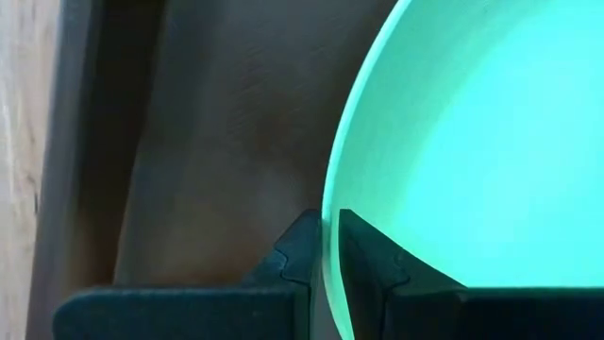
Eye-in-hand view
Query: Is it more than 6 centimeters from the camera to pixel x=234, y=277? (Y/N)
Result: Y
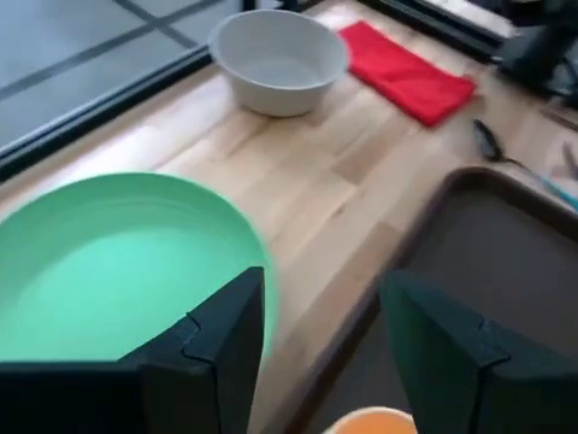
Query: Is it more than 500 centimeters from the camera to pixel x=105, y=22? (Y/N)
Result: N
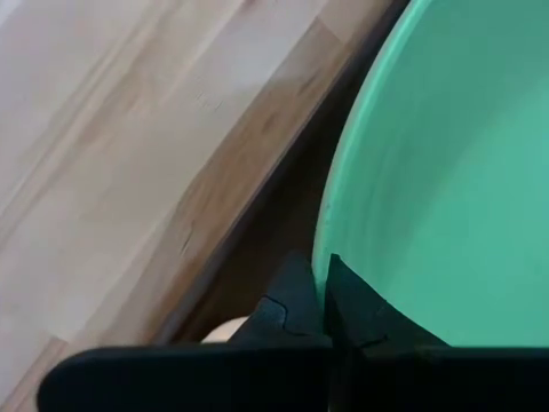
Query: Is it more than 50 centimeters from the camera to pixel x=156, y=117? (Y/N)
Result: N
